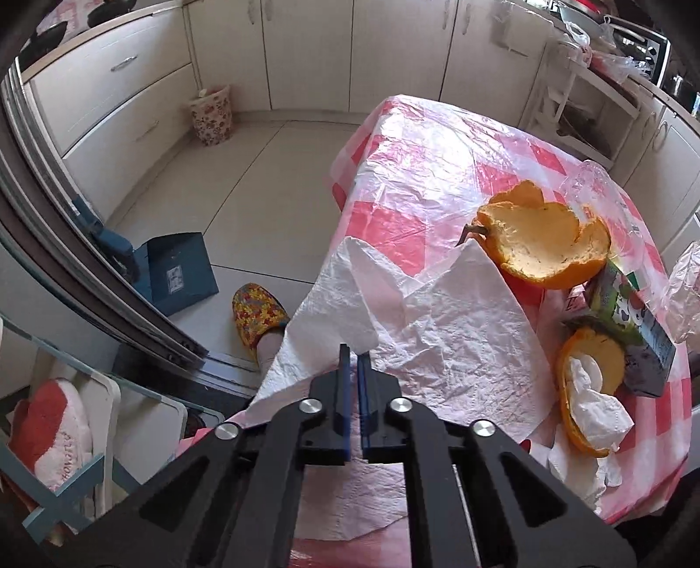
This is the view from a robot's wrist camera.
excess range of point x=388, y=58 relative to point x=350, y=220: 56.5 cm
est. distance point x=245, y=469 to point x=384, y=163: 23.8 cm
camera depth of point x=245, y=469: 5.9 cm
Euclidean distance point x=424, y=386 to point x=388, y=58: 110.8 cm
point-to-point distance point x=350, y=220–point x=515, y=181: 19.4 cm
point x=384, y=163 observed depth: 22.3 cm
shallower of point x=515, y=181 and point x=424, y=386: Point x=424, y=386
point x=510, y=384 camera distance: 12.3 cm
